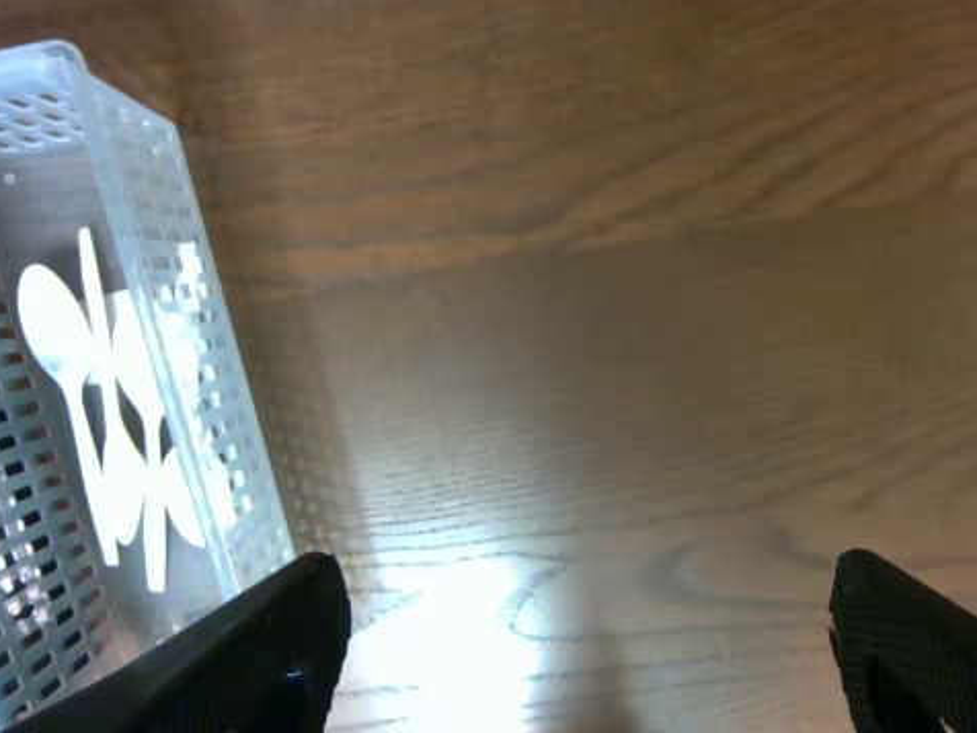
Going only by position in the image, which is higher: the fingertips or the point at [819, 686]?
The fingertips
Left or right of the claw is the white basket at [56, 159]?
Left
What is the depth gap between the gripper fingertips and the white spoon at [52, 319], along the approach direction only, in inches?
10 inches
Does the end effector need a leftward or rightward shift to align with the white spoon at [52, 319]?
Left
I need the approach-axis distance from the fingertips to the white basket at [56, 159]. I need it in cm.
28 centimeters
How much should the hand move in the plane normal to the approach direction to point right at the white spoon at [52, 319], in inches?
Left 11 inches; down 2 inches
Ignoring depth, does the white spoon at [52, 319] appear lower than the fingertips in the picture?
No
